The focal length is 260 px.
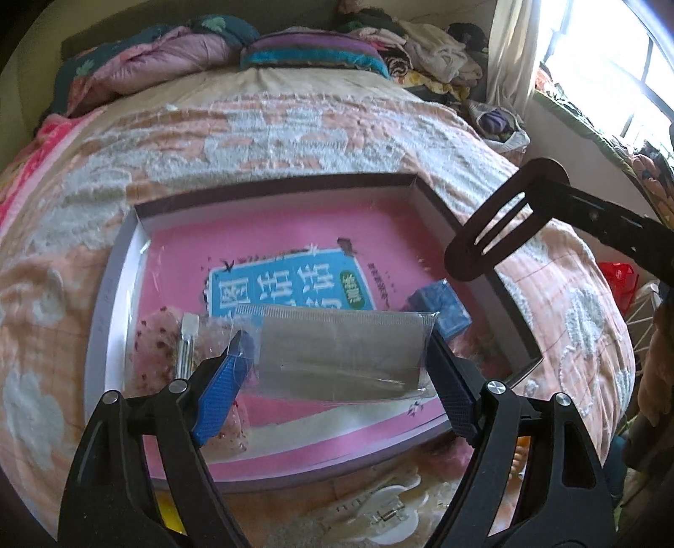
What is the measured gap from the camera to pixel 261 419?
134 mm

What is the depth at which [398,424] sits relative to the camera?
14.1cm

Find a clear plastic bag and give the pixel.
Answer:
[341, 350]

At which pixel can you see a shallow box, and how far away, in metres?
(122, 269), 0.161 metres

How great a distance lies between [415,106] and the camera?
542 mm

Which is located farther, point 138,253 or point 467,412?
point 138,253

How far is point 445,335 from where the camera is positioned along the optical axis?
16.2 centimetres

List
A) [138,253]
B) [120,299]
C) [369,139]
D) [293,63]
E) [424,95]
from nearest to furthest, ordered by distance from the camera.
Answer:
1. [120,299]
2. [138,253]
3. [369,139]
4. [293,63]
5. [424,95]

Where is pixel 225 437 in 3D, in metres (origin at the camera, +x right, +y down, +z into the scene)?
(-0.064, 0.097, 0.116)

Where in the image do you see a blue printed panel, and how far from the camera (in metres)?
(291, 287), 0.194 metres

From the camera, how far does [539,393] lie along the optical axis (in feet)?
0.525

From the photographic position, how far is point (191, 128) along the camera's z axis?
352 mm

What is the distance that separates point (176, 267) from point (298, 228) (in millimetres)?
118

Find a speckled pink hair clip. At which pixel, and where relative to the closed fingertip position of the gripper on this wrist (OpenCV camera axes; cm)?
(168, 337), offset (-9.9, 0.6, -0.4)

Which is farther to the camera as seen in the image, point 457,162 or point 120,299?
point 457,162

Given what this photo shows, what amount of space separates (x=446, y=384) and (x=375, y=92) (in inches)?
31.03

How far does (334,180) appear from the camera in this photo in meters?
0.246

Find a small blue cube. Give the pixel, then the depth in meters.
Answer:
(442, 304), 0.173 meters

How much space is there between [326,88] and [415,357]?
2.395 ft

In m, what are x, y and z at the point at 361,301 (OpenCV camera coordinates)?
(0.019, 0.025, 0.195)

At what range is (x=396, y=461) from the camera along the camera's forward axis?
0.428 feet

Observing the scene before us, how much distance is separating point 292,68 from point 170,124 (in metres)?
0.672
